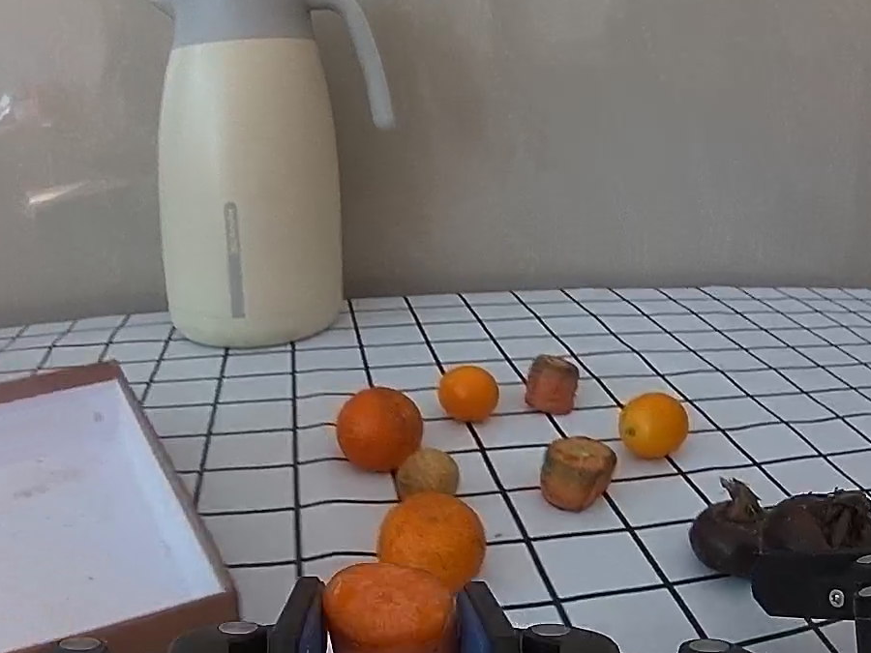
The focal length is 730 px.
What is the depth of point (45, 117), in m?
0.535
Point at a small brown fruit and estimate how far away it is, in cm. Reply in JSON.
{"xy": [426, 473], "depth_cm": 30.9}
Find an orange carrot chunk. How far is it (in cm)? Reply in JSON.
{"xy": [390, 628], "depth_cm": 13.3}
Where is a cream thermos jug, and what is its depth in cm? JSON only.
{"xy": [250, 183], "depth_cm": 45.4}
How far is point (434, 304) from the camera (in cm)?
59.2
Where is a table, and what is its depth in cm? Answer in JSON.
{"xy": [830, 357], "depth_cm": 49.0}
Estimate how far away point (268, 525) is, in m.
0.310
